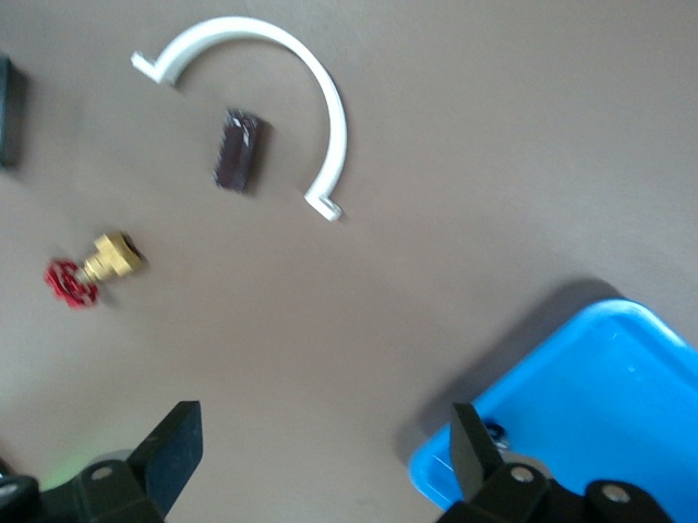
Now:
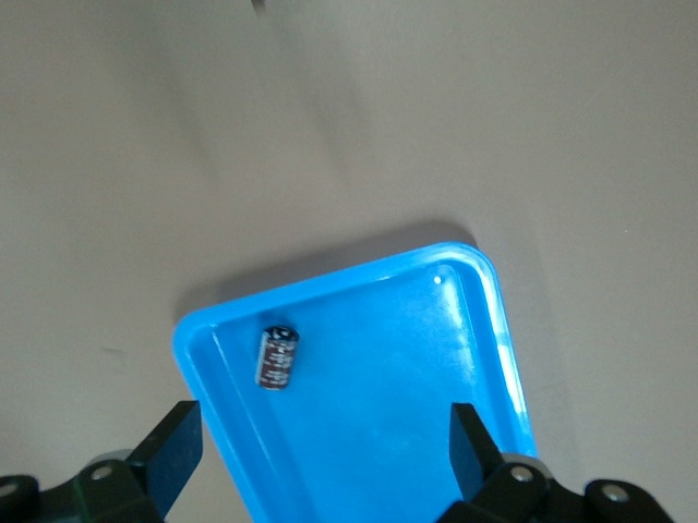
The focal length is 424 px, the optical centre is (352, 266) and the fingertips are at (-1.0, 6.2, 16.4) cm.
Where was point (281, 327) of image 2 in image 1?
[490, 428]
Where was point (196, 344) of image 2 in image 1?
[433, 475]
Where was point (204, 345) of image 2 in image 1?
[438, 472]
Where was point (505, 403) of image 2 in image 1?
out of view
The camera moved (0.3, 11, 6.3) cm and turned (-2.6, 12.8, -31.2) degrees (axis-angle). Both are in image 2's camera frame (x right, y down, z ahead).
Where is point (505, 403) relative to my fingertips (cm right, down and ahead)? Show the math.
In image 1: out of view, so can't triangulate
Depth ≈ 34.2 cm
Right of the camera ≈ 12.4 cm
Down from the camera ≈ 11.2 cm
Offset = (right, down, depth) - fingertips = (12.4, 11.2, 34.2) - (-1.0, 6.2, 16.4) = (13.4, 5.0, 17.8) cm
Between the fingers? no
